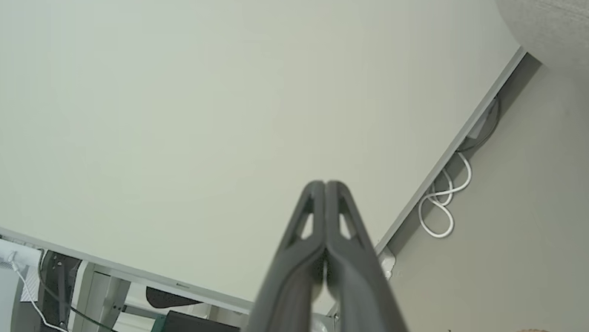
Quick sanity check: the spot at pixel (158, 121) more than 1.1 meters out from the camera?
no
